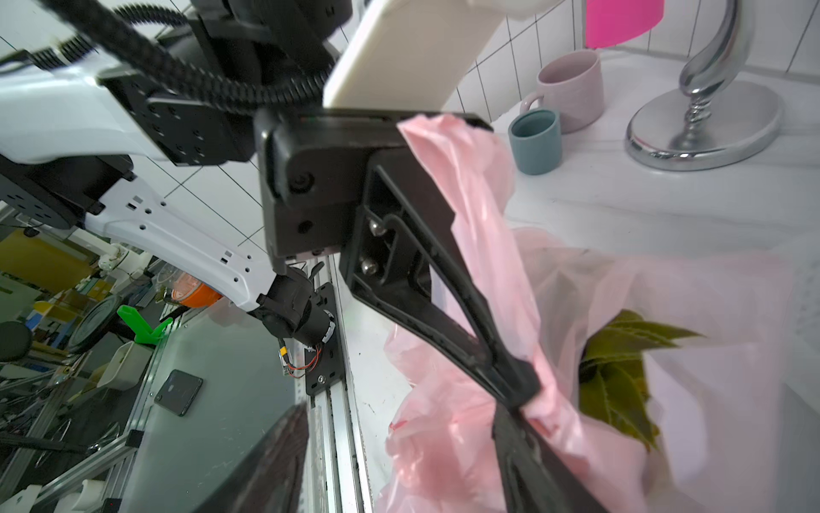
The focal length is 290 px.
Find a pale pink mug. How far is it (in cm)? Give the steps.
Position in the image: (570, 81)
Edges: (539, 72), (603, 103)
Size in pixels = √((603 − 539)² + (103 − 72)²) = 71 px
True size ≈ 11.7 cm
Distance = focal length × true size ÷ size in pixels = 290 × 11.7 ÷ 71 = 47.8 cm
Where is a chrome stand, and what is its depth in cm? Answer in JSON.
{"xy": [730, 125], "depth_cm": 35.7}
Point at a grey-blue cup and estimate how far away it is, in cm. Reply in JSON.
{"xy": [536, 127], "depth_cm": 47.4}
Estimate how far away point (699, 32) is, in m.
0.468
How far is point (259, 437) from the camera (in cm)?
45.6
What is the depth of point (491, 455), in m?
0.126
